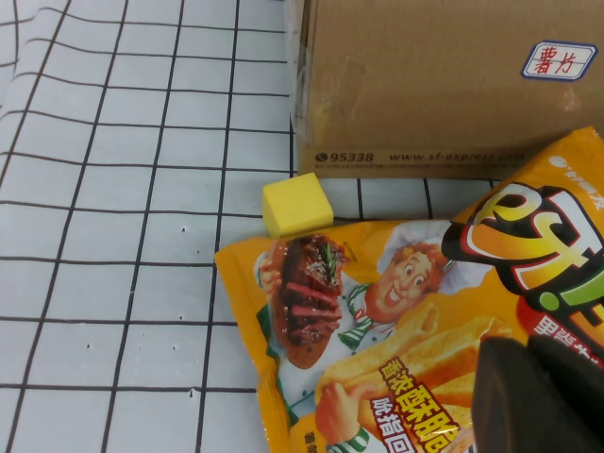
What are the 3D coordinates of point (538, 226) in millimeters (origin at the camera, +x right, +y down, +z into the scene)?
(120, -4, 288)

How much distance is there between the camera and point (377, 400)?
0.827 feet

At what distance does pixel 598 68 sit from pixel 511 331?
17.6cm

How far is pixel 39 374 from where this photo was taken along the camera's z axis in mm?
324

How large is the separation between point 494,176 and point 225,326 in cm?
22.6

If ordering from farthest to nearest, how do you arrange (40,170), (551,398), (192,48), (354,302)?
(192,48) > (40,170) > (354,302) > (551,398)

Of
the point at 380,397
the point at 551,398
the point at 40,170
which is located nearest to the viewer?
the point at 551,398

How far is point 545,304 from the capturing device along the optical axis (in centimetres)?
26.9

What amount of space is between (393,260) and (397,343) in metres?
0.053

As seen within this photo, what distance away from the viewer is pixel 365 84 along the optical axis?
333mm

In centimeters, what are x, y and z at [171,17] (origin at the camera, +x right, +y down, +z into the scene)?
(-11.5, -19.6, 51.9)

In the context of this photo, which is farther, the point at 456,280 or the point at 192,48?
the point at 192,48

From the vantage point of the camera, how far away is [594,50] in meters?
0.320

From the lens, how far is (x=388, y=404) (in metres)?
0.249

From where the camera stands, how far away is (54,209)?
1.277 ft

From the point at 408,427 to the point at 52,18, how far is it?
0.456 metres

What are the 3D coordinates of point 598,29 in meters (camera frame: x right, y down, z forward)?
(0.161, -0.110, 0.308)

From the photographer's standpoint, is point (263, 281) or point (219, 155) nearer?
point (263, 281)

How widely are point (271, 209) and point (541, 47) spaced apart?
17.8cm

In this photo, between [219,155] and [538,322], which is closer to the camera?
[538,322]

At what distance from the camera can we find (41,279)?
0.358 meters

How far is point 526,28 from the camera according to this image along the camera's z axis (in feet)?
1.002

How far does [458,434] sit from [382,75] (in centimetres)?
19.7
